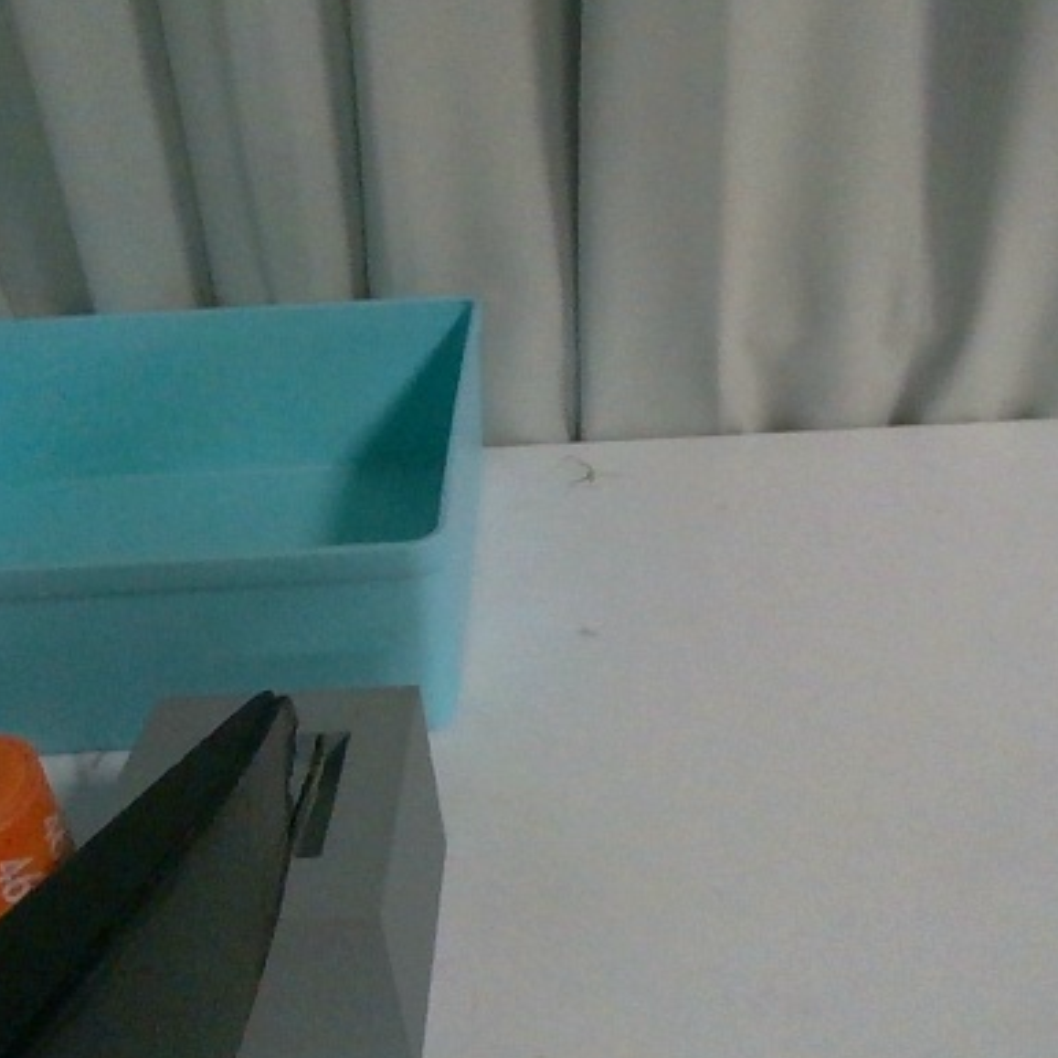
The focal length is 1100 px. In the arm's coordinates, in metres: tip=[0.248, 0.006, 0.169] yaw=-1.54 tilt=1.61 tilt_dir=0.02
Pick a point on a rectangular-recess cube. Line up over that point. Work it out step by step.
Rectangular-recess cube: pixel (343, 911)
Going straight down, the gripper lands: below the picture
Error right in the picture ≈ -0.083 m
Error up in the picture ≈ 0.124 m
Picture right, in the arm's axes = (cos(yaw), sin(yaw)) = (cos(-1.54), sin(-1.54)) = (0.031, -1.000)
Picture up, in the arm's axes = (-sin(yaw), cos(yaw)) = (1.000, 0.031)
Move = error right × picture right + error up × picture up = -0.083 × (0.031, -1.000) + 0.124 × (1.000, 0.031) = (0.121, 0.087) m
Goal = tip + move = (0.248, 0.006) + (0.121, 0.087) = (0.369, 0.093) m
Distance to move = √(0.121² + 0.087²) = 0.149 m
Lined up already (within 0.02 m)? 0.149 ≥ 0.02, so no
